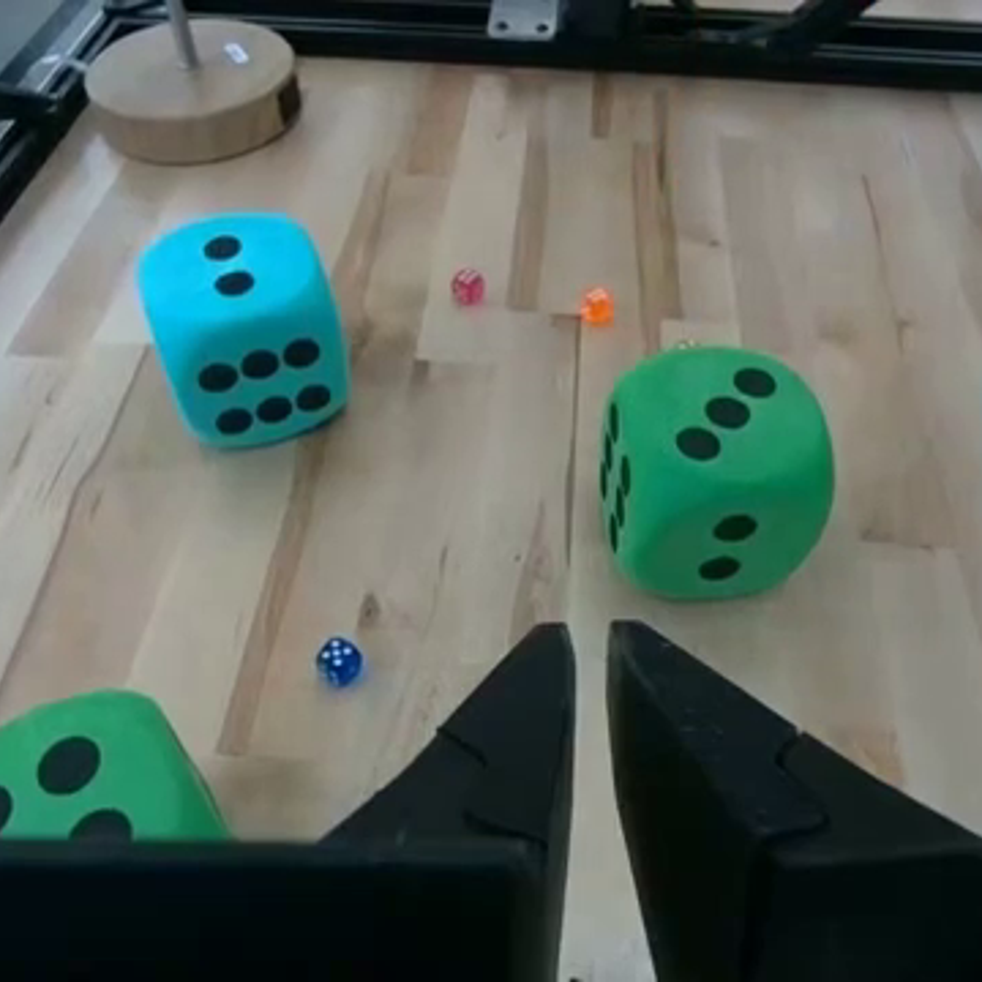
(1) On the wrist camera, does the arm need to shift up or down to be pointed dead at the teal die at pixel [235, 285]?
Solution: up
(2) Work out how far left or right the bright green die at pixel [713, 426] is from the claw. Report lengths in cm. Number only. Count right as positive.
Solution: 6.5
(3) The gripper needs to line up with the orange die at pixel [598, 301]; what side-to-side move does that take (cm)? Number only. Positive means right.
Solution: 3.6
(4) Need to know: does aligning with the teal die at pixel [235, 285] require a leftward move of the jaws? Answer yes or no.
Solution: Yes.
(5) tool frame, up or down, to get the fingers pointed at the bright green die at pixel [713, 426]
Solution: down
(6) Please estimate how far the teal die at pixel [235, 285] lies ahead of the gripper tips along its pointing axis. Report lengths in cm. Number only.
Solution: 29.6
